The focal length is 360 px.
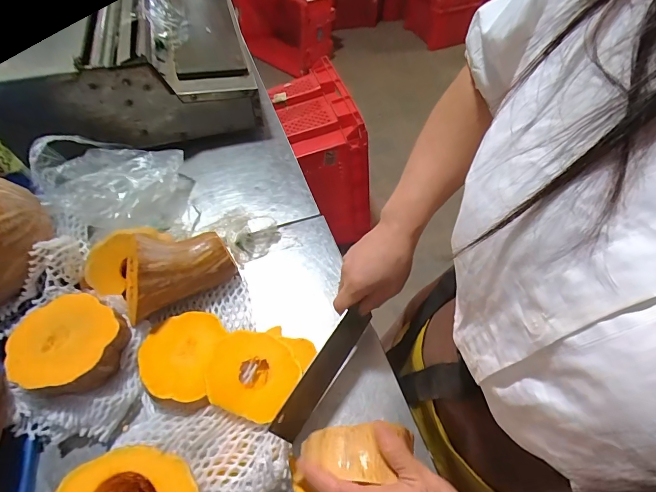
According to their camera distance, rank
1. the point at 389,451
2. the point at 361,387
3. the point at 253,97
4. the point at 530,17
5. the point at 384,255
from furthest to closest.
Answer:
the point at 253,97 > the point at 361,387 > the point at 384,255 > the point at 389,451 > the point at 530,17

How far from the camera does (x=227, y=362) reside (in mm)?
436

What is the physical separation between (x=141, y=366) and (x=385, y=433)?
0.291m

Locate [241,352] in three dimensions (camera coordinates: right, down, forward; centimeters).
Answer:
(-10.8, 13.4, 44.8)

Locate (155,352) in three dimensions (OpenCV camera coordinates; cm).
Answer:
(-20.8, 12.9, 43.1)

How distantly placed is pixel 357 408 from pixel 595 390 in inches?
12.58

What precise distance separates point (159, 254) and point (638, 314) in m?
0.464

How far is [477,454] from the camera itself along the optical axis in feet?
1.128

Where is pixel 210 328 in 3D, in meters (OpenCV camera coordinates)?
(-0.152, 0.108, 0.464)

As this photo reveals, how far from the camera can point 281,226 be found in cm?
60.7

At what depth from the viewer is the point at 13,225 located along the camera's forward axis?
0.435 meters

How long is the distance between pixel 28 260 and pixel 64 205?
4.80 inches

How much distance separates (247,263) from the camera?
0.561 meters

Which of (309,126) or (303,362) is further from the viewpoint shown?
(309,126)

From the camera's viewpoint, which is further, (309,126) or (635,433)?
(309,126)

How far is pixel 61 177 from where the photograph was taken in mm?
569

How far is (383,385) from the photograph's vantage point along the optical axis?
0.452 meters

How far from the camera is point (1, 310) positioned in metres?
0.457

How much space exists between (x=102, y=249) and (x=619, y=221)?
560 millimetres

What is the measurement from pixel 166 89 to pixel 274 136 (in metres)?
0.218

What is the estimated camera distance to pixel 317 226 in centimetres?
60.7

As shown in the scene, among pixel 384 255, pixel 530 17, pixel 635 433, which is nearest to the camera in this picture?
pixel 635 433

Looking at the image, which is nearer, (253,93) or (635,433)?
(635,433)
